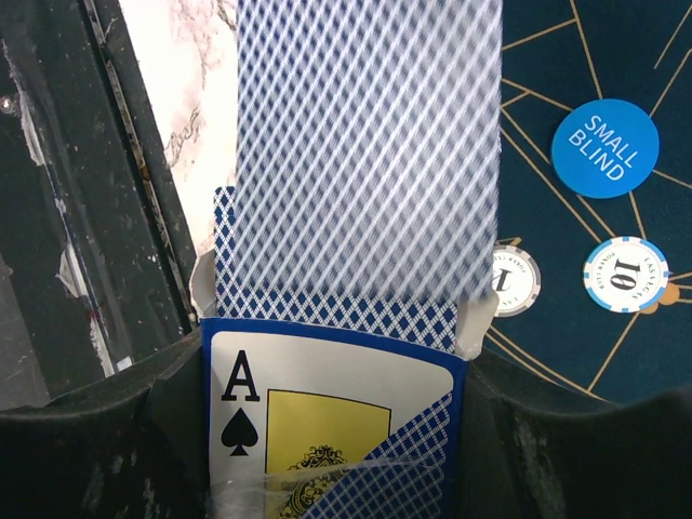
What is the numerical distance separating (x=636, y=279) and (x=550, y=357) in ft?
0.196

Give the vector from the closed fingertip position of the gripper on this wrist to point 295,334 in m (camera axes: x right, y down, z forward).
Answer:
(-0.007, -0.002, -0.048)

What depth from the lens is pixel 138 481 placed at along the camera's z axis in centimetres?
7.4

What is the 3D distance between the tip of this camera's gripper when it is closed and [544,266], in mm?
139

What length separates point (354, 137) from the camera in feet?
0.303

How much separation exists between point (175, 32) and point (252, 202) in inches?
9.23

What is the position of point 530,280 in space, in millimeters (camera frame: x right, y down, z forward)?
(99, 10, 231)

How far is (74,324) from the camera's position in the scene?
0.303 metres

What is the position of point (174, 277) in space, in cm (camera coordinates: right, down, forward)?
(-12.1, 1.0, 29.1)

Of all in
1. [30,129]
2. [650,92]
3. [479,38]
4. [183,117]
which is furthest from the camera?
[30,129]

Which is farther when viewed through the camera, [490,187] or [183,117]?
[183,117]

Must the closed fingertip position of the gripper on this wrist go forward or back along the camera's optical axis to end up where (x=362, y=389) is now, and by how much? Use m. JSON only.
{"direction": "back", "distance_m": 0.050}

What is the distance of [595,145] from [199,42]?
24.2cm

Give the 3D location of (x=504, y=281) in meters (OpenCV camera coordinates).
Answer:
(0.085, 0.011, 0.233)

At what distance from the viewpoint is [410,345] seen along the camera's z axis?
3.75 inches

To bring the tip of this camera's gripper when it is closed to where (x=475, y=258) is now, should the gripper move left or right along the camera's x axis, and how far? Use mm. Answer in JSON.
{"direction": "right", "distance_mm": 32}

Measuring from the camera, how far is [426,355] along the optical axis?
0.095 meters

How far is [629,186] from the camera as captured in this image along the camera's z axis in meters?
0.214

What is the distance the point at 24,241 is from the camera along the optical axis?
12.07 inches

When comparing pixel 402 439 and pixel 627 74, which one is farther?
pixel 627 74

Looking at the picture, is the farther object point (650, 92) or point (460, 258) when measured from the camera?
point (650, 92)

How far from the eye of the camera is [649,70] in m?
0.212

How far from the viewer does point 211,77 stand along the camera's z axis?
0.269 m

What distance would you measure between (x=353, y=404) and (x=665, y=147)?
217 mm

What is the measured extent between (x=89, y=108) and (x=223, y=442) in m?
0.283

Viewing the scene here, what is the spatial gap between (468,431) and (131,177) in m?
0.282

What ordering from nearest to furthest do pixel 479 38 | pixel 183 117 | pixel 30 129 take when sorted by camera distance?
1. pixel 479 38
2. pixel 183 117
3. pixel 30 129
